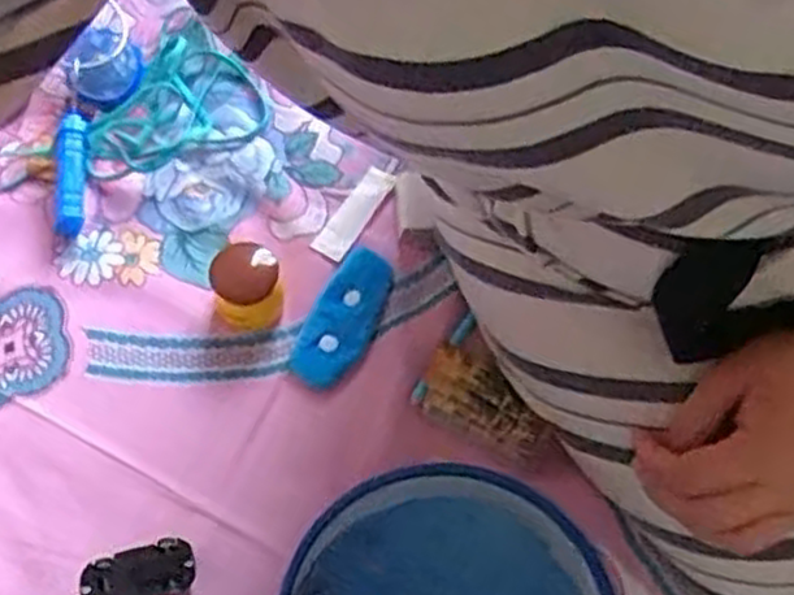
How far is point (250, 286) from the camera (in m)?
0.61
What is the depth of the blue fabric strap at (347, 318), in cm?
63.0
